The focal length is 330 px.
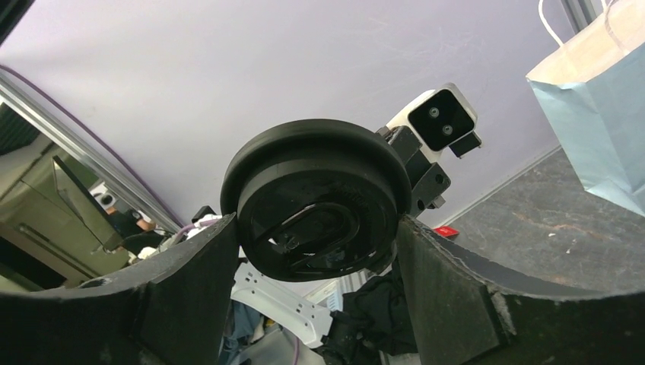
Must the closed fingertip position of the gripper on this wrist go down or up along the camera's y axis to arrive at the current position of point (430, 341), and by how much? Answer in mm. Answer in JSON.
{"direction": "down", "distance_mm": 31}

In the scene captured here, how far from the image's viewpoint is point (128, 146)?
2.506ft

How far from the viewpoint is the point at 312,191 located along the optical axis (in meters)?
0.132

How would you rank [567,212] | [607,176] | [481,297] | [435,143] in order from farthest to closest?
[567,212]
[607,176]
[435,143]
[481,297]

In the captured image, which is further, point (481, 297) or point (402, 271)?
point (402, 271)

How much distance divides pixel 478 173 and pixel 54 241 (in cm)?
558.3

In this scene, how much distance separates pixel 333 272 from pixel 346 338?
0.485 metres

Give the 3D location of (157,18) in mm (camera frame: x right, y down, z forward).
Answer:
(-328, -332, 656)

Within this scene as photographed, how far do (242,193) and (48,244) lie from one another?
5822 mm

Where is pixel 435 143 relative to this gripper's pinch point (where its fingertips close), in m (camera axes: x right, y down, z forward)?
(0.099, -0.051, 0.130)

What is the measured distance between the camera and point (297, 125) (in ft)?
0.426

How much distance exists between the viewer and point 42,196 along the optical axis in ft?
14.376

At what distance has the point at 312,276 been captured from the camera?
0.161 m

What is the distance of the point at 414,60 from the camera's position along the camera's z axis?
2.339 feet

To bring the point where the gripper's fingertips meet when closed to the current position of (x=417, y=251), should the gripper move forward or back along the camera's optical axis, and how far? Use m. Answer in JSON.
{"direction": "back", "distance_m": 0.036}

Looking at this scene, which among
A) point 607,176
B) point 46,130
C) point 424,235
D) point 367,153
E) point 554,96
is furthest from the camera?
point 46,130

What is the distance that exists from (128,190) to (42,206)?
491.3 cm

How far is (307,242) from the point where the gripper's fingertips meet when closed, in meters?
0.011

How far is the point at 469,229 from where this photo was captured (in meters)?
0.737

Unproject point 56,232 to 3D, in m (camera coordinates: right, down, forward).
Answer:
(-3.657, 0.674, 4.508)

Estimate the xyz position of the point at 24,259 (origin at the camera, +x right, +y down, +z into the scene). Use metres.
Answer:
(-4.006, 1.029, 4.411)

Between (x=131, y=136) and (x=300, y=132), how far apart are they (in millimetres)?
766

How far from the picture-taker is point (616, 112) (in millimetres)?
435

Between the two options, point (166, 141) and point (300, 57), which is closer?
point (300, 57)

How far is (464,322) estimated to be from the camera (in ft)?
0.250

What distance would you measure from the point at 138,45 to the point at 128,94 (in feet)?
0.360

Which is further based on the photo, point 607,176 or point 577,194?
point 577,194
